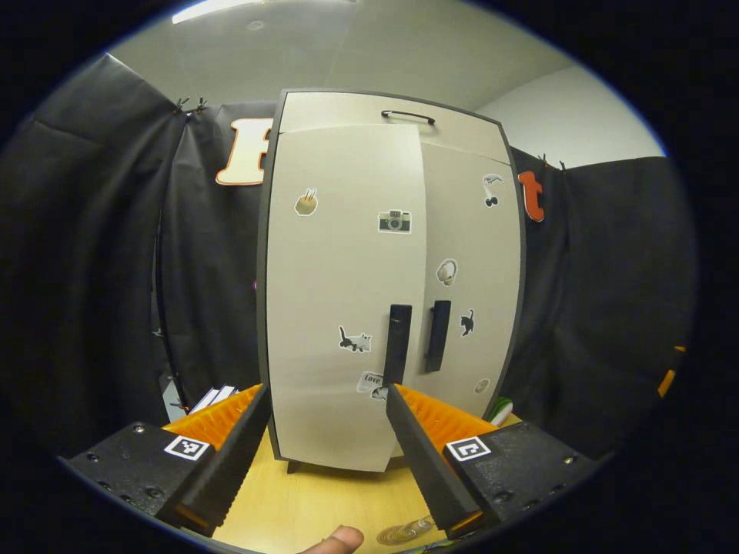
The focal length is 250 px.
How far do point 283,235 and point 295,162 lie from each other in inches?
5.48

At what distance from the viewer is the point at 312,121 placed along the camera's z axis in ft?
1.250

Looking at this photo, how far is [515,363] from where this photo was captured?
82.2 centimetres

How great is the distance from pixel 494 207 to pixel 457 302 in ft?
0.715

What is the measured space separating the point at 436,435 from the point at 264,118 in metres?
0.953

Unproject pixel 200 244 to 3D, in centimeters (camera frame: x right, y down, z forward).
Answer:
(-51.4, -11.9, 62.2)

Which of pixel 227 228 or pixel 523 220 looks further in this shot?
pixel 227 228

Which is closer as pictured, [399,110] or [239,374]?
[399,110]

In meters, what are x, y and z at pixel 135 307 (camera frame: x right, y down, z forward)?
(-0.668, 0.100, 0.464)

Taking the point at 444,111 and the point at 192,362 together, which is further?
the point at 192,362

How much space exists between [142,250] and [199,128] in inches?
21.62

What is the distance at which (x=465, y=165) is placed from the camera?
0.403 meters

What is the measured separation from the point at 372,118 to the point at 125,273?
0.776m

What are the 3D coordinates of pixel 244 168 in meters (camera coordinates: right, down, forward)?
(-0.372, -0.391, 0.622)

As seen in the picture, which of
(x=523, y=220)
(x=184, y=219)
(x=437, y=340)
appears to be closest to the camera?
(x=437, y=340)

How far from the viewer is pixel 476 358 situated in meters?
0.431

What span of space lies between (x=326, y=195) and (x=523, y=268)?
0.404 metres

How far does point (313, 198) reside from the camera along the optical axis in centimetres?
34.3

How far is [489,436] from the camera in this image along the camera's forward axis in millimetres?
70

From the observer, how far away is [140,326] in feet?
1.568

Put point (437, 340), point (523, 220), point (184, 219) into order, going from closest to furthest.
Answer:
point (437, 340), point (523, 220), point (184, 219)

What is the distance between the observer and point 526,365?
0.833 meters

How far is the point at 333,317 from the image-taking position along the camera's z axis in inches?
13.67
